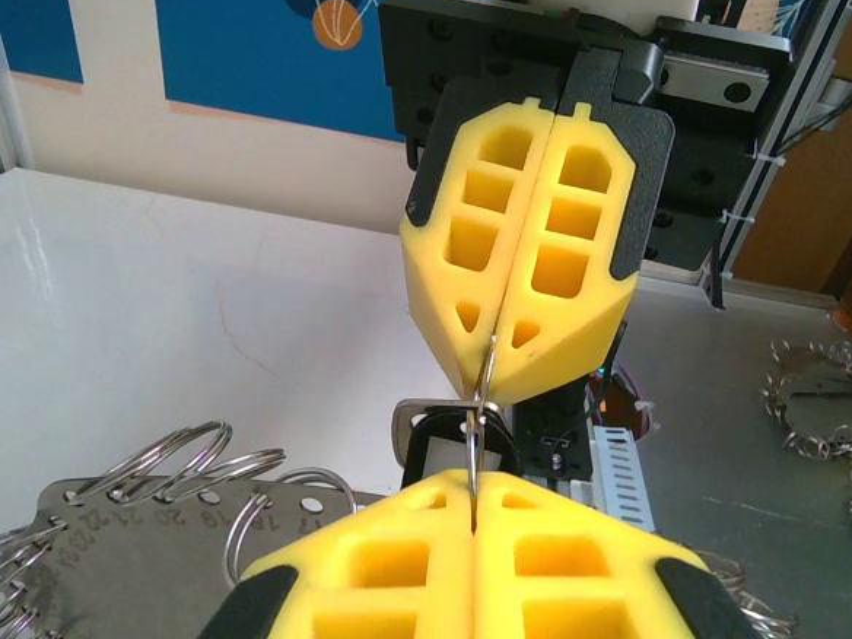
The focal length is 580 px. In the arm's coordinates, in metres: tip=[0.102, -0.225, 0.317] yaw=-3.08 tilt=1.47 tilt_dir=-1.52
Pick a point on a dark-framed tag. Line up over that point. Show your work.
Dark-framed tag: pixel (452, 438)
Where the gripper would land: below the picture
Gap right in the picture ≈ -0.003 m
Gap up in the picture ≈ 0.030 m
Picture right, in the arm's axes = (cos(yaw), sin(yaw)) = (cos(-3.08), sin(-3.08)) = (-0.998, -0.062)
Picture up, in the arm's axes = (-sin(yaw), cos(yaw)) = (0.062, -0.998)
Move = gap right × picture right + gap up × picture up = -0.003 × (-0.998, -0.062) + 0.030 × (0.062, -0.998) = (0.005, -0.030) m
Goal = tip + move = (0.102, -0.225) + (0.005, -0.030) = (0.107, -0.255) m
Length of the move = √(0.005² + (-0.030)²) = 0.030 m
Lined up already (within 0.02 m)? 0.030 ≥ 0.02, so no
